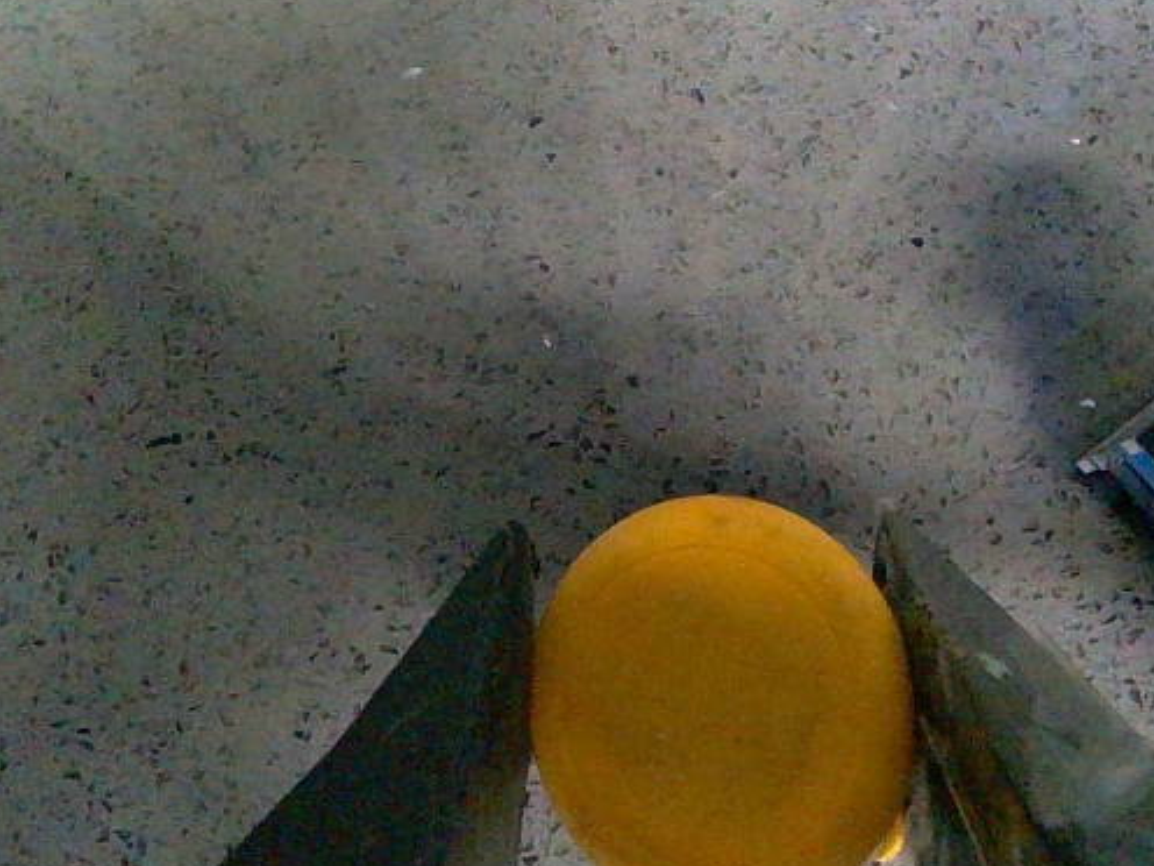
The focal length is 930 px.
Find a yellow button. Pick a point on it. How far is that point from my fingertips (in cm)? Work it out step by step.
Where the fingertips would meet: at (694, 549), depth ≈ 10.2 cm
Yellow button: at (724, 713), depth ≈ 8.3 cm
Ahead = object depth - fingertip depth = 8.3 - 10.2 = -1.9 cm
Right of the fingertips ≈ 0.1 cm
Down from the fingertips ≈ 1.1 cm
Straight-line distance = √(ahead² + right² + down²) = √((-1.9)² + 0.1² + 1.1²) = 2.2 cm
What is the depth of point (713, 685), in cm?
8.4
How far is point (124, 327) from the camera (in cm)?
18.9
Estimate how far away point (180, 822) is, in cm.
15.6
